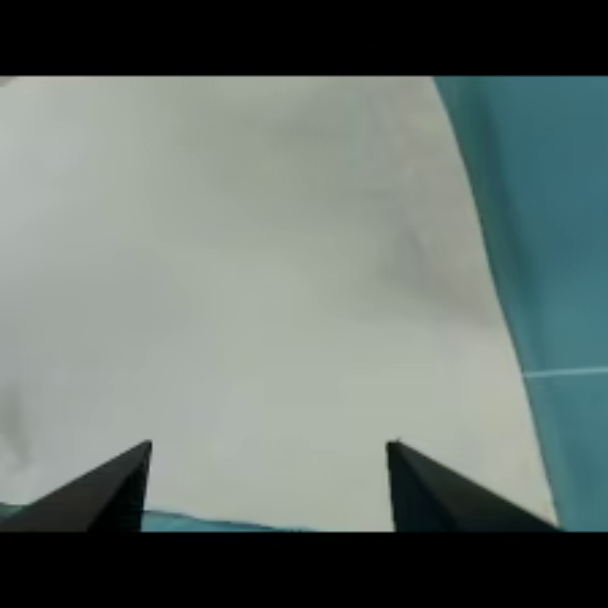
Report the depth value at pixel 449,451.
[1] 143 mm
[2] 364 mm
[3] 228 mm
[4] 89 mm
[3]
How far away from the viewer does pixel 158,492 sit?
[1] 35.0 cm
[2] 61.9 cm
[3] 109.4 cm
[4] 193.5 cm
[1]
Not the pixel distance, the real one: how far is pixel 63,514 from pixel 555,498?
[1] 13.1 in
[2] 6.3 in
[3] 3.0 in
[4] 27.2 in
[2]
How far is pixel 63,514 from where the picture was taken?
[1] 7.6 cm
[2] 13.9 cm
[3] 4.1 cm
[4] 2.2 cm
[2]
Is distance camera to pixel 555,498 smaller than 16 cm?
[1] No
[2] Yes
[1]
